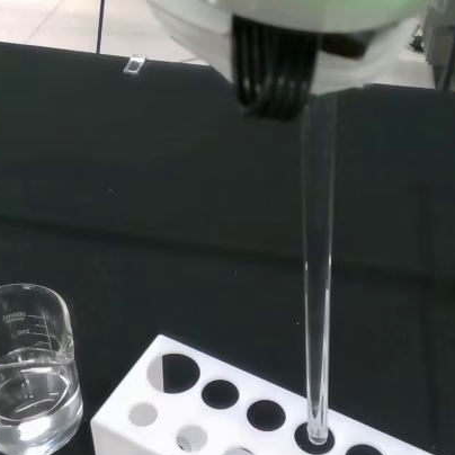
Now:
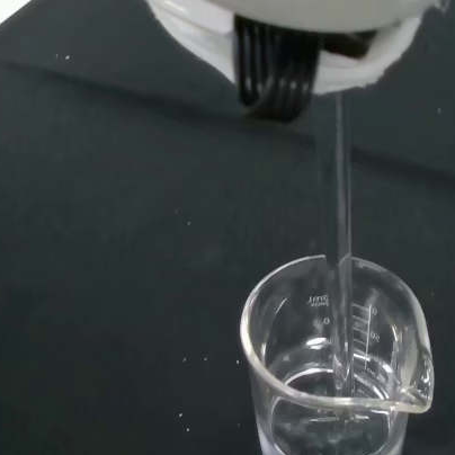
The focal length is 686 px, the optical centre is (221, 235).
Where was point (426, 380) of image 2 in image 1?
[69, 345]
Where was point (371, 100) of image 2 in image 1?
[60, 188]
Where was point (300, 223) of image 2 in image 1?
[10, 281]
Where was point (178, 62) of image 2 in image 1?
out of view
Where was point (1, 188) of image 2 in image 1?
out of view
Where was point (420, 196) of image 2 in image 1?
[97, 250]
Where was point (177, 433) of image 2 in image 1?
out of view
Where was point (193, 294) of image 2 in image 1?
out of view
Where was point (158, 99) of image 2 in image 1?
out of view
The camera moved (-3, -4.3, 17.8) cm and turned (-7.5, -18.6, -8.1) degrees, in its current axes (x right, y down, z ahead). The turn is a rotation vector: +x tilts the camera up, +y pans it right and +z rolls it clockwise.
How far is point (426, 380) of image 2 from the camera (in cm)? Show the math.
In image 1: (69, 345)
Lens distortion: small
With the camera's turn undone = (69, 345) rotated by (7.5, 18.6, 8.1) degrees = (287, 246)
Shift in x = 287 - 426 = -139 px
Pixels from centre = 287 - 221 = 66 px
Depth = (focal length * move right - pixels from centre * move ahead) / shift = (686 * (-3) - 66 * 17.8) / (-139) = (-2058 - 1174.8) / (-139) = -3232.8 / (-139) = 23.3 cm
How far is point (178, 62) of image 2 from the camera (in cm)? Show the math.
In image 1: out of view, so can't triangulate
Estimated depth ~ 55.2 cm
